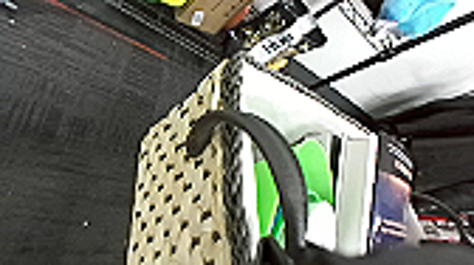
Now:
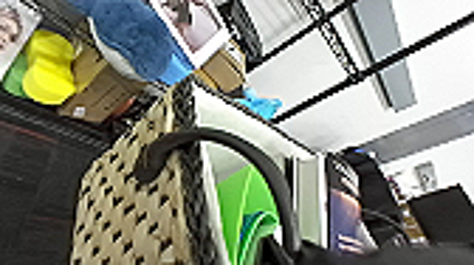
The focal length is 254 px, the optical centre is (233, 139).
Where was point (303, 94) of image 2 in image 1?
[456, 2]
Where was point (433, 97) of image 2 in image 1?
out of view
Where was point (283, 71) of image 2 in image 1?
out of view
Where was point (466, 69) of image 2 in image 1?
out of view
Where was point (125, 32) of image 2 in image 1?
out of view
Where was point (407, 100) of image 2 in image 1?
out of view
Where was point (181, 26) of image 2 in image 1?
out of view
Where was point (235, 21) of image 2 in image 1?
out of view
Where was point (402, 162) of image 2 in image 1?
out of view
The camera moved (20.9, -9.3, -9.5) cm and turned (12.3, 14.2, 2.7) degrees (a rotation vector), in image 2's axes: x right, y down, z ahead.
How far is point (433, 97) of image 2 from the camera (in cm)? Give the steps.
In image 1: out of view, so can't triangulate
Estimated depth ≈ 134.0 cm
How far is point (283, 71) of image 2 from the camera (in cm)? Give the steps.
In image 1: out of view, so can't triangulate
Estimated depth ≈ 126.3 cm
